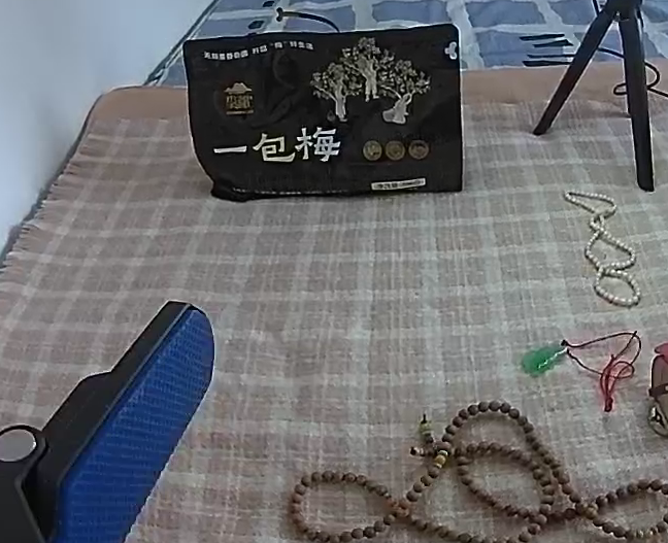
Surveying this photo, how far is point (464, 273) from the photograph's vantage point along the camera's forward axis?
0.470 metres

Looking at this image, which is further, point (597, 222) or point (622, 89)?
point (622, 89)

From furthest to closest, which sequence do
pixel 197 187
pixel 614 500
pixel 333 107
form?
1. pixel 197 187
2. pixel 333 107
3. pixel 614 500

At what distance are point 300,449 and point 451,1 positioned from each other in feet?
2.683

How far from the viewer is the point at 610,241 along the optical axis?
0.467 m

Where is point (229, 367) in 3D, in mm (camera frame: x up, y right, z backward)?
(-67, -73, -431)

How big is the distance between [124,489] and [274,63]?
1.513 feet

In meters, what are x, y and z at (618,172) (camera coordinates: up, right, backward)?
(0.086, 0.259, -0.535)

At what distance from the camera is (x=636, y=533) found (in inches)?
11.58

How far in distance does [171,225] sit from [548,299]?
0.326 meters

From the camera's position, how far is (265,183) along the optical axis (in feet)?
1.847

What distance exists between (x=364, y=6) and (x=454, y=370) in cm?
75.6

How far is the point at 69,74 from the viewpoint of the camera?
0.661 meters

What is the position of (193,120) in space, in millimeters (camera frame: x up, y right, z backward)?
(126, -125, -533)

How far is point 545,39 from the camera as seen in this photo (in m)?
0.810

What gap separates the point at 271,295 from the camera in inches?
18.80

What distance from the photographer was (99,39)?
0.721 metres

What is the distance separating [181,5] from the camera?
982mm

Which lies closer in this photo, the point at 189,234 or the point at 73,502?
the point at 73,502

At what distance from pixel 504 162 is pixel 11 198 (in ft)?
1.584

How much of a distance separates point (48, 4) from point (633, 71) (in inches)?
23.63

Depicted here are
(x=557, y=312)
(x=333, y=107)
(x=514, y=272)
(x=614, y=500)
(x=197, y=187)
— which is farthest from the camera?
(x=197, y=187)

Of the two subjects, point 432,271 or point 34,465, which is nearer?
point 34,465
